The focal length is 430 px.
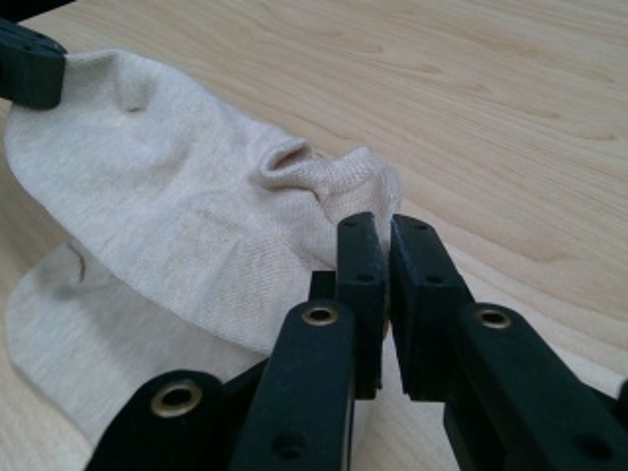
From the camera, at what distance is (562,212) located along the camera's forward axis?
0.198 metres

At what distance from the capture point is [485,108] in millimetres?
256

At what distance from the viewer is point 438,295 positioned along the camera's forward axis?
74 millimetres

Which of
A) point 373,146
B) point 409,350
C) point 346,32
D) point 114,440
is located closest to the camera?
point 114,440

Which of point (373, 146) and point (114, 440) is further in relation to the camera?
point (373, 146)

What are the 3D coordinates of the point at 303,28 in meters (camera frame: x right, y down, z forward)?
(-0.008, -0.167, 0.344)

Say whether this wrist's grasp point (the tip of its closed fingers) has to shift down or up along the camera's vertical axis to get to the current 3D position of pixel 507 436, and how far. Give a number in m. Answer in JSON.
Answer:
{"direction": "down", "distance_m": 0.018}

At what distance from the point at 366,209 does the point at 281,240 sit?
0.085 ft

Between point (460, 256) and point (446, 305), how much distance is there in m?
0.122

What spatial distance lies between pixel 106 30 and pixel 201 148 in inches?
11.42

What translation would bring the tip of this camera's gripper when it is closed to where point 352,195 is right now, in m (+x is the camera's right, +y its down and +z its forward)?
(-0.006, -0.018, 0.010)

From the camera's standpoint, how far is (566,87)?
0.262 m

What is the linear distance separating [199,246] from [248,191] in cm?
2.7

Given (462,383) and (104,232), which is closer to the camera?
(462,383)

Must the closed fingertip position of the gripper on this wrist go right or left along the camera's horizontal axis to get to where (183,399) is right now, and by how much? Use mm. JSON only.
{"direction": "left", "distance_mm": 36}

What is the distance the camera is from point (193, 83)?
0.586 ft

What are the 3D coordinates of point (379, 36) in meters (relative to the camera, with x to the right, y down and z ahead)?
(0.051, -0.154, 0.326)

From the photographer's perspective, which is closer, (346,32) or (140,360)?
(140,360)

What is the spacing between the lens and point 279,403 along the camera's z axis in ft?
0.178

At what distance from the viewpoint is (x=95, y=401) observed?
0.530 ft

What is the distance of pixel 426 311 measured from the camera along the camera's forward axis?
0.075 meters

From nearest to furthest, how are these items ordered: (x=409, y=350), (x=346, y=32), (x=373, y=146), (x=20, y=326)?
(x=409, y=350)
(x=20, y=326)
(x=373, y=146)
(x=346, y=32)

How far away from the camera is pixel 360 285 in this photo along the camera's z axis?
76 mm

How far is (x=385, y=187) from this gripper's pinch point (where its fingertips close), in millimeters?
25

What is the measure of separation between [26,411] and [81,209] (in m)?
0.081

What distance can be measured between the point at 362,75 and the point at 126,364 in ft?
0.750

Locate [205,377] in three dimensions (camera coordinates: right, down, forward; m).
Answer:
(-0.015, 0.020, 0.062)
